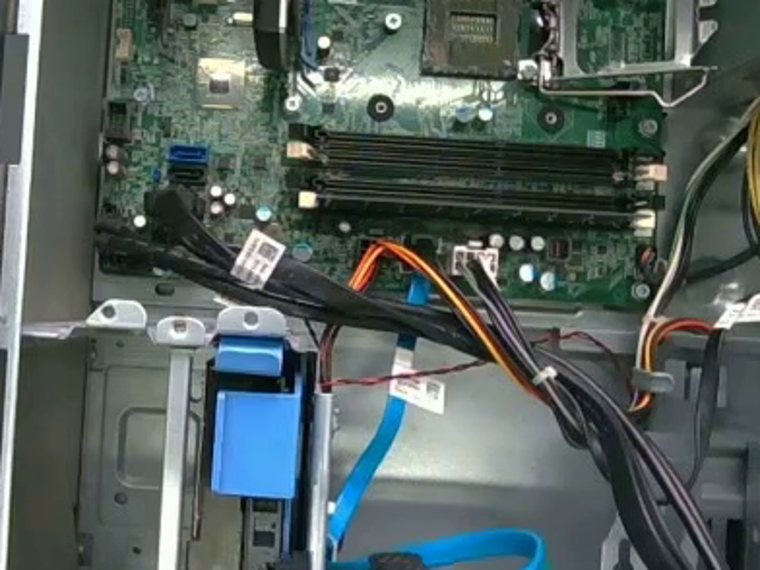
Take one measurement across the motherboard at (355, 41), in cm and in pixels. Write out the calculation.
Actual span: about 24.2 cm
Edges: (114, 24), (686, 66)
Span in pixels = sqrt((686 - 114)^2 + (66 - 24)^2) = 574 px
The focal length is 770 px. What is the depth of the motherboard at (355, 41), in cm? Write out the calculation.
Distance from the camera = focal length * actual span / span in pixels = 770 * 24.2 / 574 = 32.5 cm
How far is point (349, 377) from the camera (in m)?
0.295
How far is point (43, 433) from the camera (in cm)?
28.2
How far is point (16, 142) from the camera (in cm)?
18.5
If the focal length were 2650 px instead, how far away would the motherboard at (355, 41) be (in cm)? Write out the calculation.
Distance from the camera = focal length * actual span / span in pixels = 2650 * 24.2 / 574 = 111.7 cm
